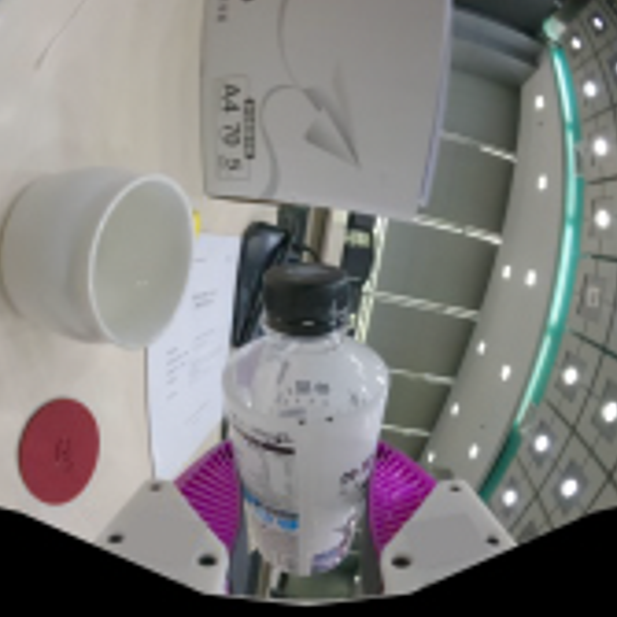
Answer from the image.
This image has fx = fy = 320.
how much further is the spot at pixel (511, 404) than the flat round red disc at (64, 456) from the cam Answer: 291.6 cm
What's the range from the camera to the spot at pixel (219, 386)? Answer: 47.8 cm
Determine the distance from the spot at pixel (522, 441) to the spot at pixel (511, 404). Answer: 56.6 cm
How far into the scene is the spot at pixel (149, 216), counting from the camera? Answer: 15.3 cm
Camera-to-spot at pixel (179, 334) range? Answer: 33.0 cm
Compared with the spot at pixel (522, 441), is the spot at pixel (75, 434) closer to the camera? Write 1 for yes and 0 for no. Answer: 1
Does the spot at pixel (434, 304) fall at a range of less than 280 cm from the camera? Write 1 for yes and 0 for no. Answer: 0
